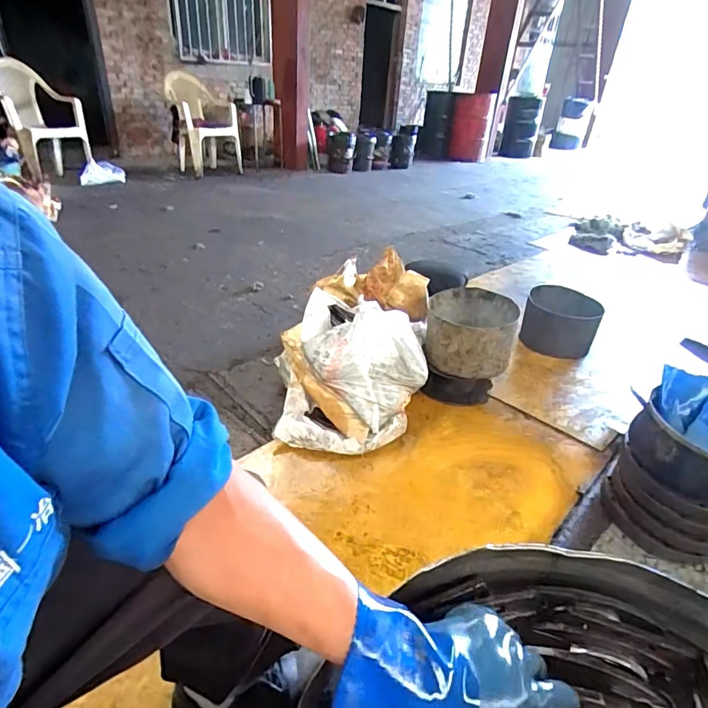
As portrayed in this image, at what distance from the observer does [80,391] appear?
277 mm

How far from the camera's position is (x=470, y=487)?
120.1cm

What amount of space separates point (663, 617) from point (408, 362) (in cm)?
95.4

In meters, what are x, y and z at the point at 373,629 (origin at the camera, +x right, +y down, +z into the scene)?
(0.016, 0.226, 0.374)

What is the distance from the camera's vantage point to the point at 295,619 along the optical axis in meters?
0.36

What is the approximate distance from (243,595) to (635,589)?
46.1cm

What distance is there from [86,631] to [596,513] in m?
1.07

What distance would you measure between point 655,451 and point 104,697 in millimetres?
1107

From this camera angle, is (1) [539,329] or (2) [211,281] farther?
(2) [211,281]

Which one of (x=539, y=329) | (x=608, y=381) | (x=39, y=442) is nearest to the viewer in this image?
(x=39, y=442)

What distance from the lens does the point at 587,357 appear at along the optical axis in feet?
5.68

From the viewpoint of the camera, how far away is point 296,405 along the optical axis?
1.31 meters

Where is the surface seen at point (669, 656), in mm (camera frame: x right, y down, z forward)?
(335, 321, 483)

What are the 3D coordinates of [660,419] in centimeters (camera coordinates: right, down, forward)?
(63.2, 13.6, 94.0)

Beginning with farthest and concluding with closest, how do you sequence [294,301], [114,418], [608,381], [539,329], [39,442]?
[294,301]
[539,329]
[608,381]
[114,418]
[39,442]

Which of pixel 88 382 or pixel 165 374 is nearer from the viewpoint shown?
pixel 88 382

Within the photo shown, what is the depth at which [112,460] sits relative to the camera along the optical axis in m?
0.30

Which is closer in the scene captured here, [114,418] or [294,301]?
[114,418]

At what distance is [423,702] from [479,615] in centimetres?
10.0

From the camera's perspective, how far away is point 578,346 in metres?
1.75

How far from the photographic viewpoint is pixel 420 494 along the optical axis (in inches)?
46.37

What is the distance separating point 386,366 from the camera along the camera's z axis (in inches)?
54.52

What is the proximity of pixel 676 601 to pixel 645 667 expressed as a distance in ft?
0.27
